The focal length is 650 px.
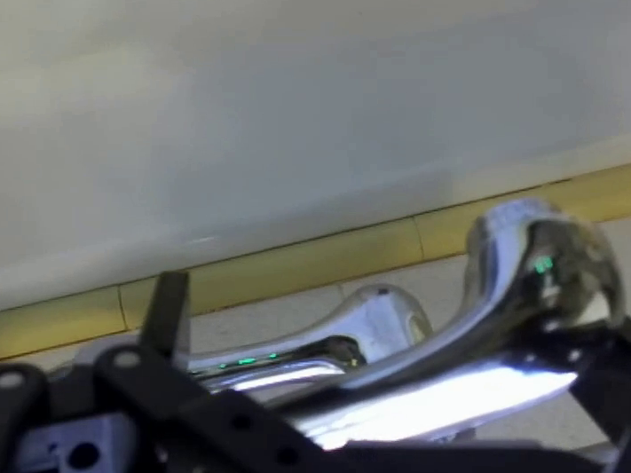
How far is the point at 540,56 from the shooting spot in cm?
45.1

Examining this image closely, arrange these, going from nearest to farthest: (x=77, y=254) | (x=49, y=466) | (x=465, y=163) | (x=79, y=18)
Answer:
(x=49, y=466)
(x=77, y=254)
(x=465, y=163)
(x=79, y=18)

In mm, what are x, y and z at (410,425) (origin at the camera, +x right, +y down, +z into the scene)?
(21, 44, 154)

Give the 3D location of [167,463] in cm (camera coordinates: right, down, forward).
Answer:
(-2.2, 3.3, 9.4)

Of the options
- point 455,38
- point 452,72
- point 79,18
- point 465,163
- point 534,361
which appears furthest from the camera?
point 455,38

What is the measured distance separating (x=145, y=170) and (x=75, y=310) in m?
0.096

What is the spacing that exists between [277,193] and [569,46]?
8.75 inches

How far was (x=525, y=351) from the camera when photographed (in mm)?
152

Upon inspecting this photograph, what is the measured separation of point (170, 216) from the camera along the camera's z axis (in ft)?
1.224

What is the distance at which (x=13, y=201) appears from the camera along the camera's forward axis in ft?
1.274

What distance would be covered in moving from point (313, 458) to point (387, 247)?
30.5 centimetres

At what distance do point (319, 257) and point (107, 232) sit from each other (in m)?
0.124

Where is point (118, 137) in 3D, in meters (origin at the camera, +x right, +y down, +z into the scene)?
(-0.131, -0.066, 0.421)

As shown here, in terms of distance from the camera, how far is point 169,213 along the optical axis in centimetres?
37.5

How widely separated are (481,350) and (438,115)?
0.287m

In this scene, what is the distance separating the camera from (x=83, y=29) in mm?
423

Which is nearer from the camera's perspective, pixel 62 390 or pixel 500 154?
pixel 62 390

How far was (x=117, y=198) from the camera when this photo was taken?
384 millimetres

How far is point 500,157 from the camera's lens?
1.286ft

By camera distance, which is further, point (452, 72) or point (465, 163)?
point (452, 72)

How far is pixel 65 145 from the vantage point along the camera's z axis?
41.9 cm

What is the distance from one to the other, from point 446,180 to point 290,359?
0.675 ft
